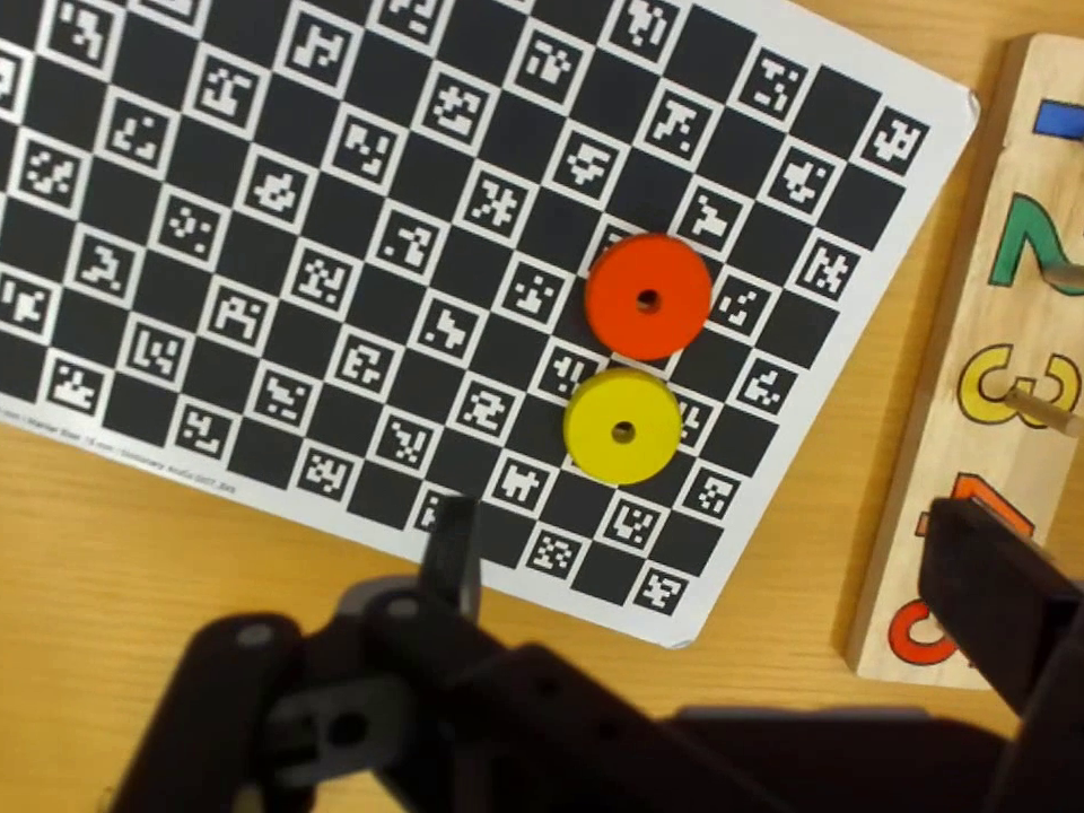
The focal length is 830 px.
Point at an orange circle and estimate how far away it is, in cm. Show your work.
Pixel: (648, 286)
Edge pixels: (648, 235), (648, 360)
Span in the image = 360 - 235 = 125 px
True span ~ 3.7 cm
Distance from the camera = focal length * true span / span in the image = 830 * 3.7 / 125 = 24.6 cm
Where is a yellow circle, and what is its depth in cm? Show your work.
Pixel: (622, 413)
Edge pixels: (565, 426), (680, 426)
Span in the image = 680 - 565 = 115 px
True span ~ 3.6 cm
Distance from the camera = focal length * true span / span in the image = 830 * 3.6 / 115 = 26.0 cm
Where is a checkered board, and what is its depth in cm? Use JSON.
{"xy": [226, 221], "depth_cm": 24.2}
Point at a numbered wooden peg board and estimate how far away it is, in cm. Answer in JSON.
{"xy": [1065, 190], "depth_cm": 25.3}
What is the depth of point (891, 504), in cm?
28.5
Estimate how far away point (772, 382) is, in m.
0.263
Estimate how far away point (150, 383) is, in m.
0.257
